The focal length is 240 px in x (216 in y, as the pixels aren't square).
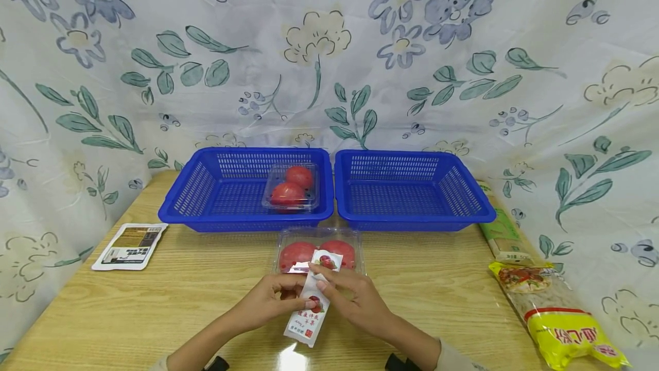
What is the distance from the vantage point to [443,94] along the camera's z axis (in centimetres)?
55.6

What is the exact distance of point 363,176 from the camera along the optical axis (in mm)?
717

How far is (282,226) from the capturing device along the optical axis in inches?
20.05

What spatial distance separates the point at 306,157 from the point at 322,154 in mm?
55

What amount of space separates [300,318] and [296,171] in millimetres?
374

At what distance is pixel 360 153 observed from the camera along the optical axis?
688mm

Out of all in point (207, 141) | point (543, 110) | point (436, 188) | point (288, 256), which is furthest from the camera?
point (436, 188)

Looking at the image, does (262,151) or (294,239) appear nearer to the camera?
(294,239)

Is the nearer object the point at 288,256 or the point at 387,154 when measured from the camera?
the point at 288,256

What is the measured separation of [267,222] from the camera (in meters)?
0.50

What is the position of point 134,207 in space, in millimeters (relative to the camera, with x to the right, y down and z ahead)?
(-498, 59, 603)

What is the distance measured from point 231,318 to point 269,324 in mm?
138

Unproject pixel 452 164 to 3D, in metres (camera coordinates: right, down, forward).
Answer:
(0.320, -0.067, 0.673)

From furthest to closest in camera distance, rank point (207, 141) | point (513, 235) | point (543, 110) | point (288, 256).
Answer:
point (207, 141), point (513, 235), point (543, 110), point (288, 256)

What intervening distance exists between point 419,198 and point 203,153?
0.60 metres

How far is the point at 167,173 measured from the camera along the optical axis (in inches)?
28.04

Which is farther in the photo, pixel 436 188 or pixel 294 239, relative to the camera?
pixel 436 188

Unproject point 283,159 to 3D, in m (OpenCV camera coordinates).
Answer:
(-0.144, -0.082, 0.672)

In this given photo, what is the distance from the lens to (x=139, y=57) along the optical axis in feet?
1.59

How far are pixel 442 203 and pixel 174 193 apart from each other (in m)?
0.66

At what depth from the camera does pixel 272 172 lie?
2.098 feet

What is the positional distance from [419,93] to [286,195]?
39.9 cm

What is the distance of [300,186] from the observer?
1.948 feet
